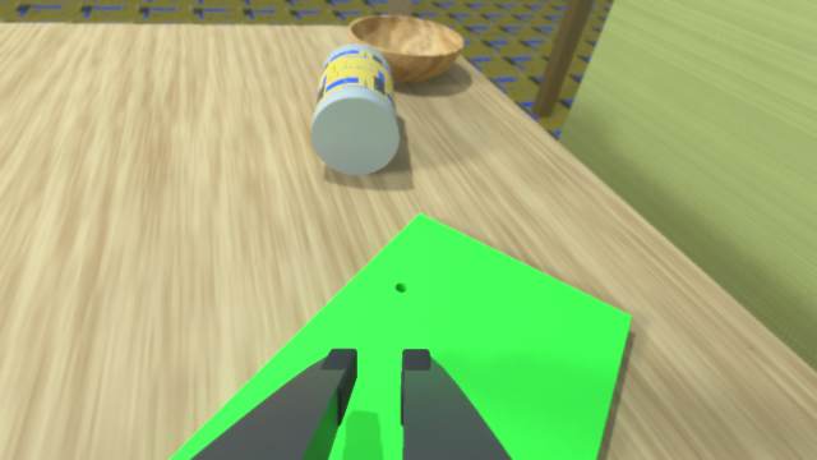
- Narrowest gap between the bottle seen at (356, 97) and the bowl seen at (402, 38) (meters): 0.014 m
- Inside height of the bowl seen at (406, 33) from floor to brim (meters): 0.029 m
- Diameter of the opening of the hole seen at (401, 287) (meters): 0.006 m
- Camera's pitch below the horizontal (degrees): 42°
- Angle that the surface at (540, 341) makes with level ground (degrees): 0°
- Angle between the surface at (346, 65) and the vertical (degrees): 74°
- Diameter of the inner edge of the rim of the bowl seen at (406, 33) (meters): 0.110 m
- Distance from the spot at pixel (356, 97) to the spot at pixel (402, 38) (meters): 0.250 m
